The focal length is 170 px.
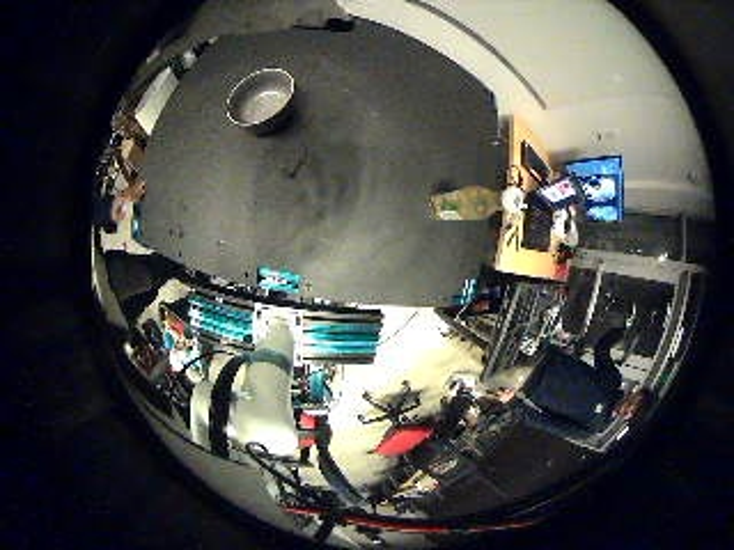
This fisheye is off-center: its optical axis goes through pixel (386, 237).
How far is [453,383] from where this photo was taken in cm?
147.1

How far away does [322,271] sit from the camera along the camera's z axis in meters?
0.346

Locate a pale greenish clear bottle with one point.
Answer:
(466, 205)

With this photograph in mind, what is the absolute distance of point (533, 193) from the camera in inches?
24.93

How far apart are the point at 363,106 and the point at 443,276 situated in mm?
495

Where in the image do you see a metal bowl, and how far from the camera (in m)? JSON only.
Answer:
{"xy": [260, 99], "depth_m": 0.271}

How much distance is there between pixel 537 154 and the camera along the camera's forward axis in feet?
2.197

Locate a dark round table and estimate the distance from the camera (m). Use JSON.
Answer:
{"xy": [345, 195], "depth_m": 0.367}

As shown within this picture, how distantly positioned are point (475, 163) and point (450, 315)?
46.92 inches

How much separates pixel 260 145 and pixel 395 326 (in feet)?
4.346

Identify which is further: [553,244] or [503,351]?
[553,244]

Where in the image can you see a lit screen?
[597,189]

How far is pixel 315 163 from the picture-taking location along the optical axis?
340 millimetres

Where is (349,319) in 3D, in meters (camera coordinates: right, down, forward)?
(-0.142, 0.264, 0.475)

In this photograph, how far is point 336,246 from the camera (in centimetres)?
35.8

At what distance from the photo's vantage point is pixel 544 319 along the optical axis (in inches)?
28.55

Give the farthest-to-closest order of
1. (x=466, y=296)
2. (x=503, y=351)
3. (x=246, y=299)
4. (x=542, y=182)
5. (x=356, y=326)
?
1. (x=542, y=182)
2. (x=503, y=351)
3. (x=466, y=296)
4. (x=356, y=326)
5. (x=246, y=299)

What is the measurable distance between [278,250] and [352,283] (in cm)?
17.0

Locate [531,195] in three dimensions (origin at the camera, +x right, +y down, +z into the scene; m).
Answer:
(0.589, -0.155, 0.648)

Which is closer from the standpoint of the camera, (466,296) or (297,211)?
(297,211)

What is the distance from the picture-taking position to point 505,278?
1134 millimetres
